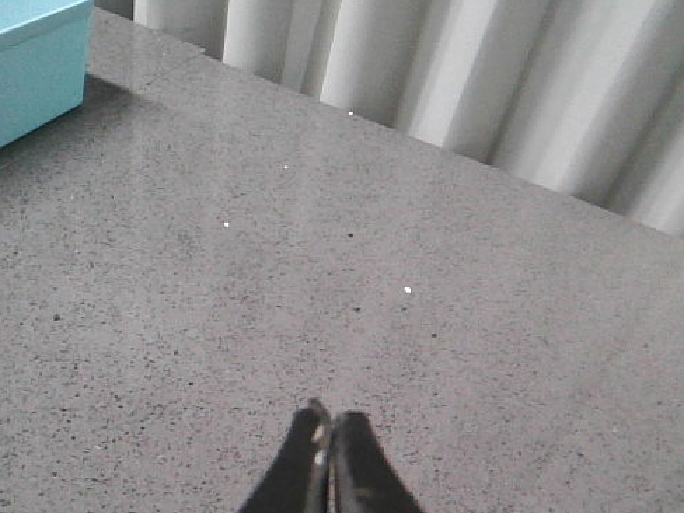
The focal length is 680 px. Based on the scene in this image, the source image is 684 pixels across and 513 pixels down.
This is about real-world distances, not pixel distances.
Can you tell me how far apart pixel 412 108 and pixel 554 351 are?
33.1cm

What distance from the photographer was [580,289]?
0.586m

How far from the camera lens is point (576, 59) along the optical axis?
657mm

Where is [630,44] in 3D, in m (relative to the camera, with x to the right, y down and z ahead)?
(0.254, -0.187, 0.616)

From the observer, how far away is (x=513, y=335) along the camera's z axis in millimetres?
522

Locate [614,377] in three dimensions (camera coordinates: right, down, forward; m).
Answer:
(0.201, 0.089, 0.508)

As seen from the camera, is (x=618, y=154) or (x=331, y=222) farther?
(x=618, y=154)

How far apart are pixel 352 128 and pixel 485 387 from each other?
1.138ft

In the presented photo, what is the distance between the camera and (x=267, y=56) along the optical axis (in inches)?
29.98

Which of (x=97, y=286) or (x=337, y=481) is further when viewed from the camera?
(x=97, y=286)

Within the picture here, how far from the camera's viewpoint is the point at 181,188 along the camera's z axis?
0.576 metres

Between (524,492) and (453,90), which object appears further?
(453,90)

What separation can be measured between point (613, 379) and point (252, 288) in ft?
0.897

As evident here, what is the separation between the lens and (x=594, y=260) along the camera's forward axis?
62.4 centimetres

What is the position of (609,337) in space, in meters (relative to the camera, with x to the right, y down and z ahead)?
(0.211, 0.064, 0.545)

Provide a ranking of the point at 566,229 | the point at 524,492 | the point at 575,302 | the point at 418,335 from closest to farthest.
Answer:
1. the point at 524,492
2. the point at 418,335
3. the point at 575,302
4. the point at 566,229

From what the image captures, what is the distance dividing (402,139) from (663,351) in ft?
1.079

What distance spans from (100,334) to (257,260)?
0.134 metres

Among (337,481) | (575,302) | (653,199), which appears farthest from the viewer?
(653,199)

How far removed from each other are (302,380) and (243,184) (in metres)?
0.222

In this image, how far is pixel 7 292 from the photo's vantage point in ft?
1.465

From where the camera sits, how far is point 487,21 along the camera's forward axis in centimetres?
64.3

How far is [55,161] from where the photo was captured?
0.565 metres
